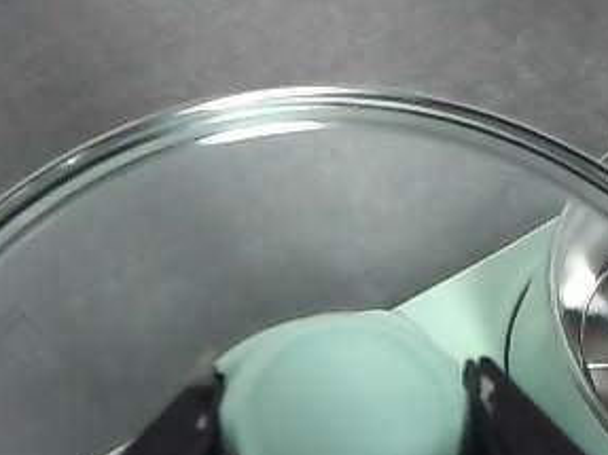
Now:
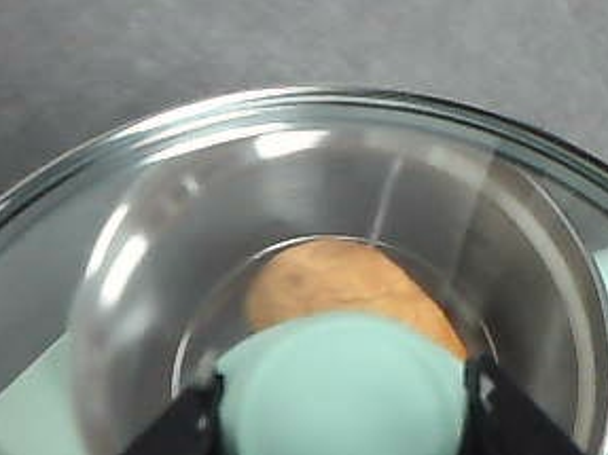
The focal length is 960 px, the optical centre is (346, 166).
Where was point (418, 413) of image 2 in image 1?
moved
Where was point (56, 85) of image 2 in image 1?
[452, 76]
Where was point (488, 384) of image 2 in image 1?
on the gripper
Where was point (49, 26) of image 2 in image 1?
[452, 27]
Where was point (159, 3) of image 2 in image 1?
[544, 27]
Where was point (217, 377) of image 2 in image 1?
on the gripper
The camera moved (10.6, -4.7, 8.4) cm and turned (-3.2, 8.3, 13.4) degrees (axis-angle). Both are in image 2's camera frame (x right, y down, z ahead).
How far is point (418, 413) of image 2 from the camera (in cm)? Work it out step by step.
Match in image 1: it moved, so can't triangulate
Depth ≈ 10.4 cm
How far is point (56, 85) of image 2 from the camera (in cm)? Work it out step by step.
Match in image 1: (452, 76)
Lens distortion: small
With the camera's turn undone = (452, 76) rotated by (3.2, -8.3, -13.4) degrees = (284, 16)
Parallax in x = 284 − 56 = 228 px
Pixels from centre = 284 − 346 = -62 px
Depth = (focal length × move right − pixels from centre × move ahead) / parallax = (960 × 10.6 − (-62) × 8.4) / 228 = (10176 − (-520.8)) / 228 = 10696.8 / 228 = 46.9 cm
